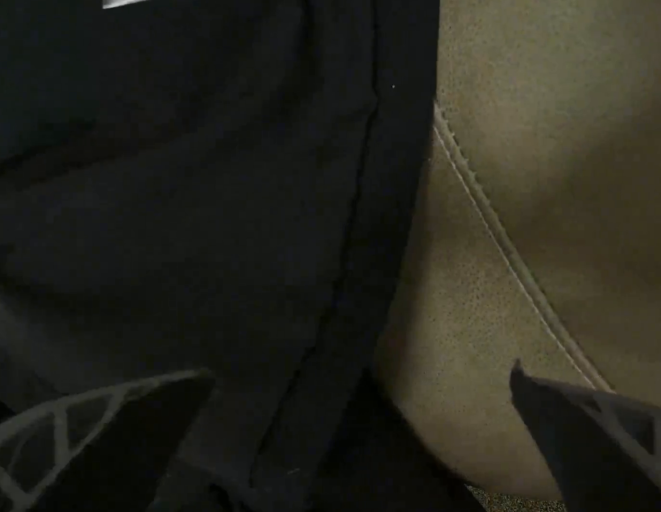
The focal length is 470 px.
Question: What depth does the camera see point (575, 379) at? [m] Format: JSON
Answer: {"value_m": 0.142}

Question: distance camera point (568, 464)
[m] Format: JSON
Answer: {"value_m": 0.086}

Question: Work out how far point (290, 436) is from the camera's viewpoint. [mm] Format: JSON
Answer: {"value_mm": 180}

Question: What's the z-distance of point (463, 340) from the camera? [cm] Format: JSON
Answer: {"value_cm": 17.2}

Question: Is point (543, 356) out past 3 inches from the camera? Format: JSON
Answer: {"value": true}

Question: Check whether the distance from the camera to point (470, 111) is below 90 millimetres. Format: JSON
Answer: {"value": false}

